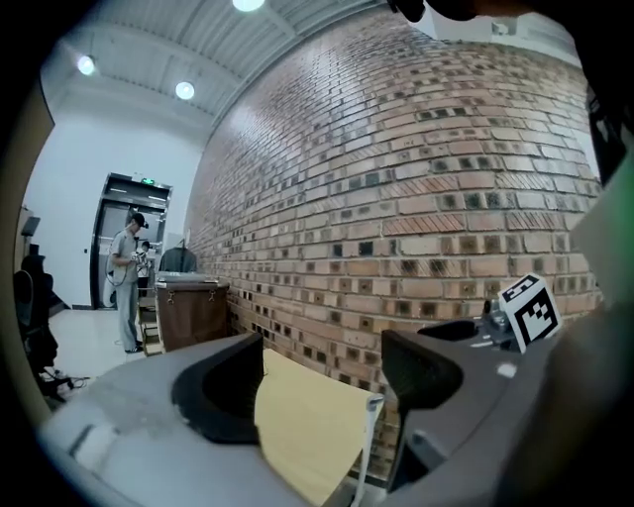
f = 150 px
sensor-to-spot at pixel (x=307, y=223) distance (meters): 0.611
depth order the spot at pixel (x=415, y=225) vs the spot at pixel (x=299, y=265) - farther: spot at pixel (x=299, y=265)
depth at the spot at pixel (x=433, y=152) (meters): 0.347
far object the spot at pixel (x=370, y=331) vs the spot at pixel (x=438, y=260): spot at pixel (x=370, y=331)
